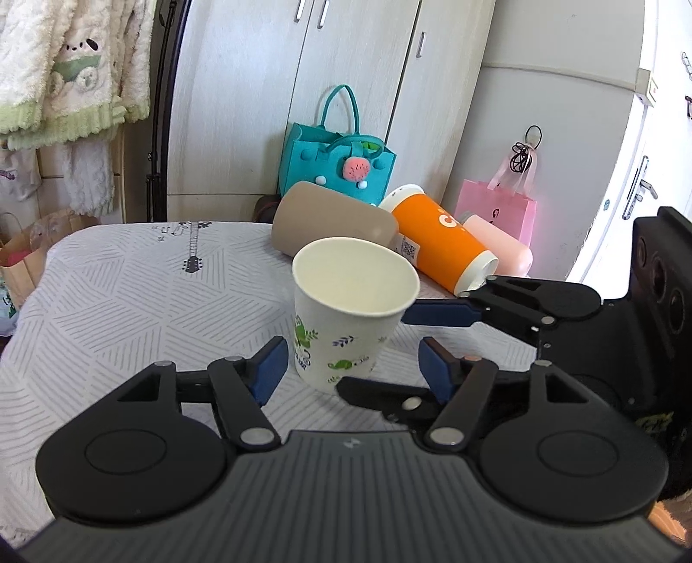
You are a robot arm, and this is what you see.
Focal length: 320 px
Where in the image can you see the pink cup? column 502, row 243
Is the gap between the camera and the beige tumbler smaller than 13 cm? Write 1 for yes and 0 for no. 0
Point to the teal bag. column 337, row 160
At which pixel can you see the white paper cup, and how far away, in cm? column 346, row 312, 14.2 cm
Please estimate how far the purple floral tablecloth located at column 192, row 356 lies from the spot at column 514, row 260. I don't see a purple floral tablecloth.
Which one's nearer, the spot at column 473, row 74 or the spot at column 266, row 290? the spot at column 266, row 290
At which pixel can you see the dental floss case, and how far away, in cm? I can't spot any dental floss case.
